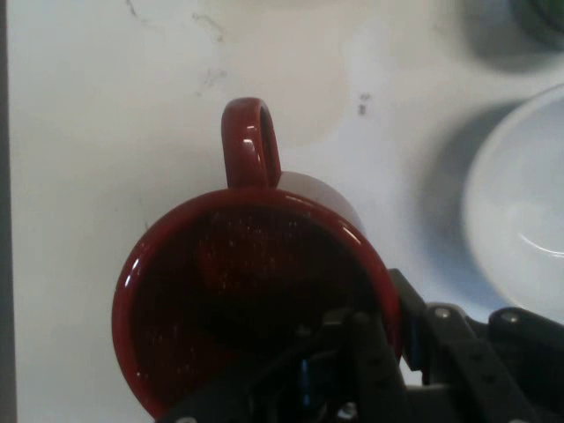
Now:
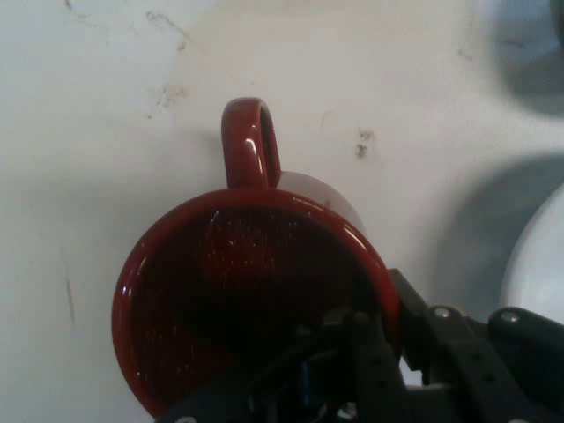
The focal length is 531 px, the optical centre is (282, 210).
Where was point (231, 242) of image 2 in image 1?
moved
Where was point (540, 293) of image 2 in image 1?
[506, 212]
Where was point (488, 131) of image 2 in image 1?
[460, 88]
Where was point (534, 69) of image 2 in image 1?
[494, 36]
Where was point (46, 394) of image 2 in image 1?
hidden
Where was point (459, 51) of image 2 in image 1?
[434, 26]
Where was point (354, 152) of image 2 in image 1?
[356, 111]
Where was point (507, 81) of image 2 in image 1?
[473, 47]
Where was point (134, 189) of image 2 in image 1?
[190, 151]
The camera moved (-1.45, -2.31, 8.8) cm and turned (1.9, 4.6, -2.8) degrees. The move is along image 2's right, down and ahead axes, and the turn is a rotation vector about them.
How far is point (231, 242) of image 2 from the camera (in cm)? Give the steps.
In image 1: it moved, so can't triangulate
Depth by eye ≈ 20.5 cm
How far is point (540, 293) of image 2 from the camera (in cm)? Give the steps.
In image 1: (506, 212)
Lens distortion: small
Corrected for the turn = (506, 212) rotated by (-1.9, -4.6, 2.8) degrees = (457, 239)
Parallax in x = 457 − 540 = -83 px
Pixels from centre = 457 − 282 = 175 px
Depth = (focal length × move right − pixels from centre × move ahead) ÷ parallax = (531 × (-1.45) − 175 × 8.8) ÷ (-83) = (-769.95 − 1540) ÷ (-83) = -2309.95 ÷ (-83) = 27.8 cm
